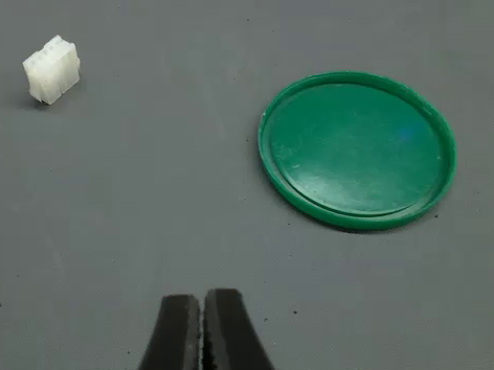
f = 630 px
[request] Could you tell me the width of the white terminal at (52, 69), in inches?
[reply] Roughly 1.2 in.
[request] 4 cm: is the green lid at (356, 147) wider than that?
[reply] Yep.
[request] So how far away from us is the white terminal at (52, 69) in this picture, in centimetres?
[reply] Roughly 31.6 cm.
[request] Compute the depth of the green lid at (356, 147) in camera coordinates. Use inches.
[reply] Roughly 11.5 in.
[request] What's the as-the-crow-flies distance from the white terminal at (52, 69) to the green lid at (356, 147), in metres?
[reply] Roughly 0.151 m.
